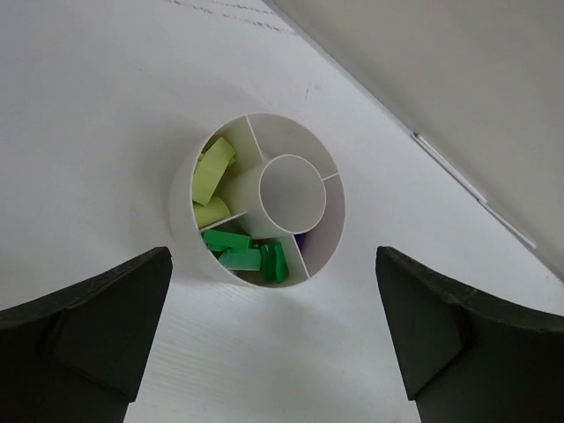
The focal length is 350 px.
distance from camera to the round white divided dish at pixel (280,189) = 31.1cm
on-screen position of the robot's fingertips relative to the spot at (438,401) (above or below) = above
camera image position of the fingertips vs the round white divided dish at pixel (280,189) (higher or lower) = lower
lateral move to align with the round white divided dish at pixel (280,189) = 0.3cm to the right
